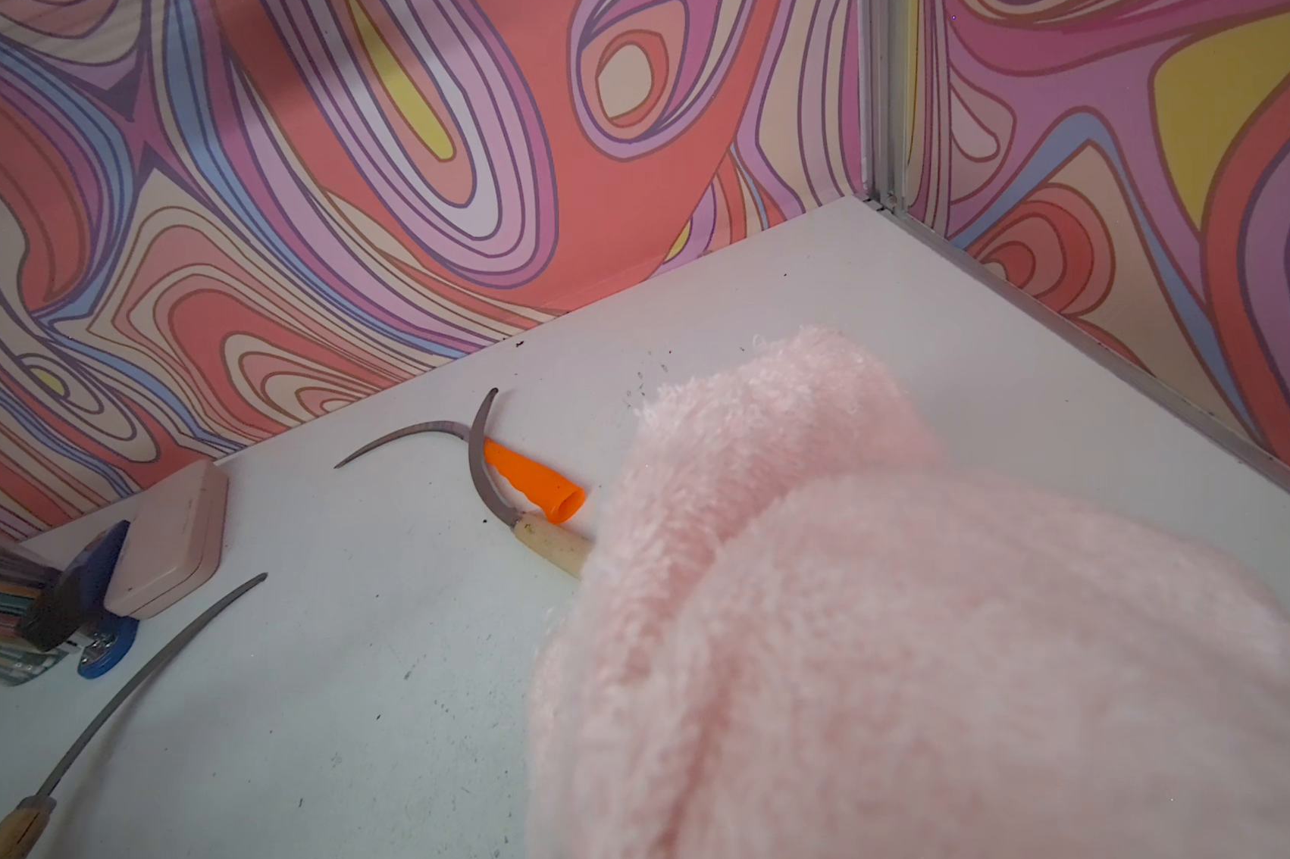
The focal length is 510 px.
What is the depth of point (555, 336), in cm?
56.6
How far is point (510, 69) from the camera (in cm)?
48.4
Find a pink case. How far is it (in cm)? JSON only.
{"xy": [174, 538], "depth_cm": 45.4}
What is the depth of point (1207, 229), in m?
0.306
